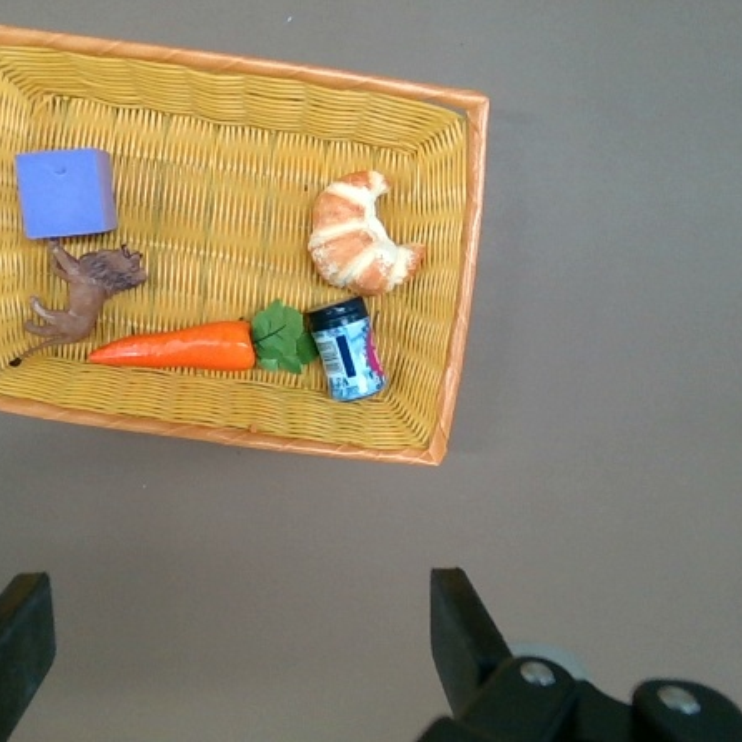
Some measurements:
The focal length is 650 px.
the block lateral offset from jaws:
Left 0.15 m
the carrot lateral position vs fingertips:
Left 0.04 m
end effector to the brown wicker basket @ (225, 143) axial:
0.39 m
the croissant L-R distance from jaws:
Right 0.07 m
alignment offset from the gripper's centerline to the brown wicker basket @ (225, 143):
Left 0.04 m; up 0.18 m
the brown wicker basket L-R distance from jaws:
Left 0.04 m
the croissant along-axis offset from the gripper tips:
0.35 m
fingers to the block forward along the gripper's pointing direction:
0.33 m
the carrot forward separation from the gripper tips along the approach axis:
0.36 m
